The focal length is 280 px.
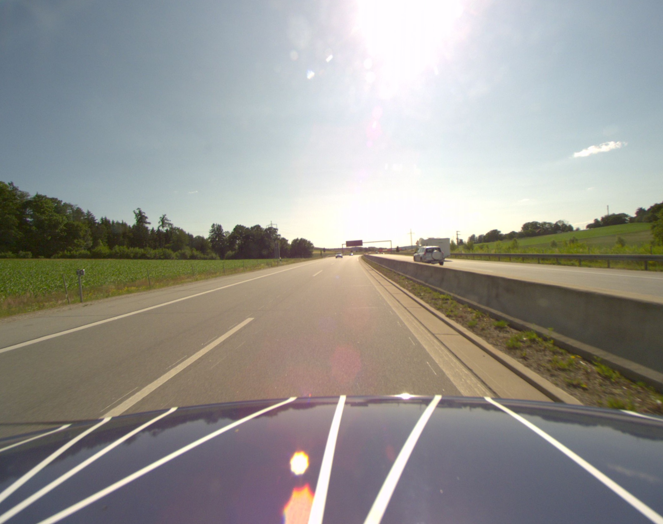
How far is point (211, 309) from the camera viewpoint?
890cm

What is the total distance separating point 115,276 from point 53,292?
43.9 ft

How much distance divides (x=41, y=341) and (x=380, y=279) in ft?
43.6

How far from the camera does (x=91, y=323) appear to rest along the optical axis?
7.74 m

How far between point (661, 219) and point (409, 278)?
110 meters

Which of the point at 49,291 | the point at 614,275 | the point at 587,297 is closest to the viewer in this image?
the point at 587,297

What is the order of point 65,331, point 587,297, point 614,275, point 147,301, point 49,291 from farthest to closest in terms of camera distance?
1. point 49,291
2. point 614,275
3. point 147,301
4. point 587,297
5. point 65,331

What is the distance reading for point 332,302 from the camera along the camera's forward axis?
30.2 feet

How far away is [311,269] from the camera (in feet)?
90.4

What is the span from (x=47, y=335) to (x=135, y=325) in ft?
5.43

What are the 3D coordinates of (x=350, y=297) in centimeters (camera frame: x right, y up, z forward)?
(72, -127, 1017)

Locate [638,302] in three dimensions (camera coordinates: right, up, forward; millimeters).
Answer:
(7817, -1036, 6858)

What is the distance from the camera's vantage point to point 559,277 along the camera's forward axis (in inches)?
490

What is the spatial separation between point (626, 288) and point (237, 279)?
1918 centimetres

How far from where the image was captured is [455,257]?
18324mm

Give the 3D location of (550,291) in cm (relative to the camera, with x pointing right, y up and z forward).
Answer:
(708, -95, 880)

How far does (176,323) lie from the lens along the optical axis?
24.1 ft

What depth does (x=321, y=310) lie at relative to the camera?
811 cm

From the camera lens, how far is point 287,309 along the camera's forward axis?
848 centimetres

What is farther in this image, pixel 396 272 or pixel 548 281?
pixel 396 272

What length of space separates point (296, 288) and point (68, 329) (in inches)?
299

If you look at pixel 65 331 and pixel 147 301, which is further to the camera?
pixel 147 301

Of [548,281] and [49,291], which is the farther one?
[49,291]
